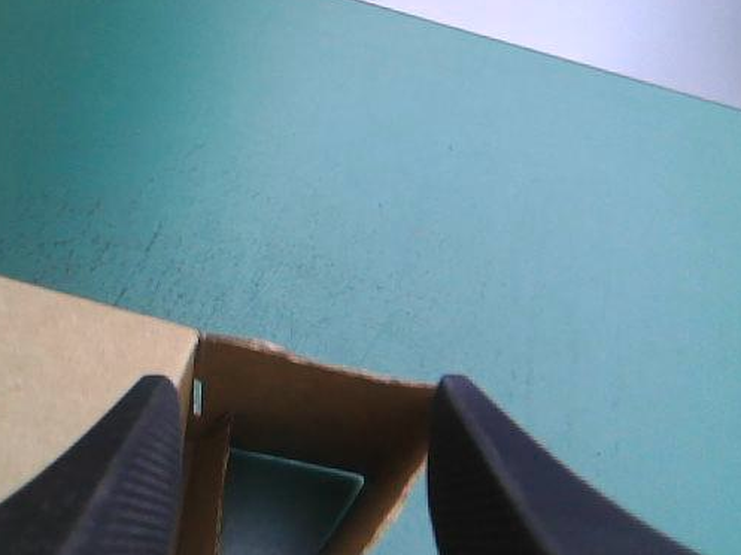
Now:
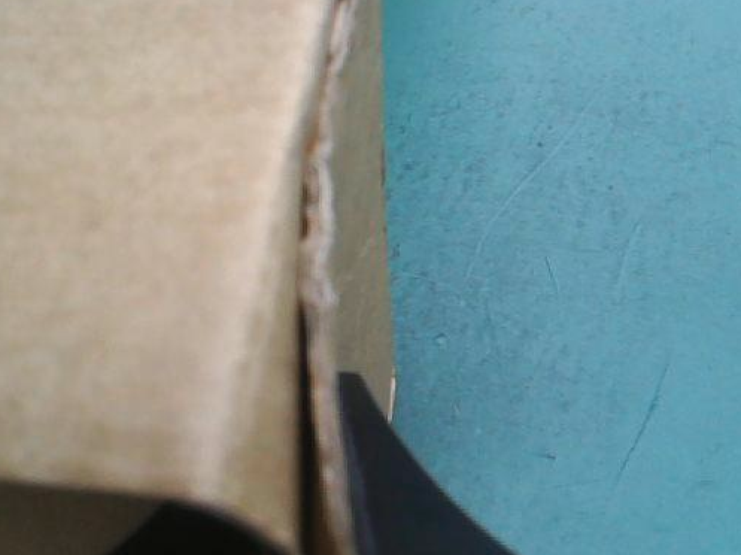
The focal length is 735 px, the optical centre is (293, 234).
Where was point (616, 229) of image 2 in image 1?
[291, 337]
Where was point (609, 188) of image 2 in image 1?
[290, 313]
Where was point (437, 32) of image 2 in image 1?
[200, 206]
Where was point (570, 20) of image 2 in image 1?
[277, 205]
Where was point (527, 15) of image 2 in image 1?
[253, 200]
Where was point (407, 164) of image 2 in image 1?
[179, 295]
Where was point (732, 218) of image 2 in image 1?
[349, 332]
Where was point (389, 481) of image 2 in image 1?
on the gripper
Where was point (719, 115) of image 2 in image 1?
[349, 271]
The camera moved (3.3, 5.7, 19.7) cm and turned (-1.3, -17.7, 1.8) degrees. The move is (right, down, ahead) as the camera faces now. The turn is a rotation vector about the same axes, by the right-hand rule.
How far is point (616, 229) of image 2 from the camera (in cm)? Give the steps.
In image 1: (291, 337)
Lens distortion: small
With the camera's turn undone = (291, 337) rotated by (1.3, 17.7, -1.8) degrees = (528, 321)
Disparity in y = 321 - 229 = 92 px
Pixels from centre = 321 - 234 = 87 px
Depth = (focal length × move down - pixels from centre × move ahead) / disparity = (735 × 5.7 - 87 × 19.7) / 92 = (4189.5 - 1713.9) / 92 = 2475.6 / 92 = 26.9 cm
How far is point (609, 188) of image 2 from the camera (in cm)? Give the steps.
In image 1: (290, 313)
Lens distortion: small
With the camera's turn undone = (290, 313) rotated by (1.3, 17.7, -1.8) degrees = (526, 296)
Disparity in y = 296 - 188 = 108 px
Pixels from centre = 296 - 234 = 62 px
Depth = (focal length × move down - pixels from centre × move ahead) / disparity = (735 × 5.7 - 62 × 19.7) / 108 = (4189.5 - 1221.4) / 108 = 2968.1 / 108 = 27.5 cm
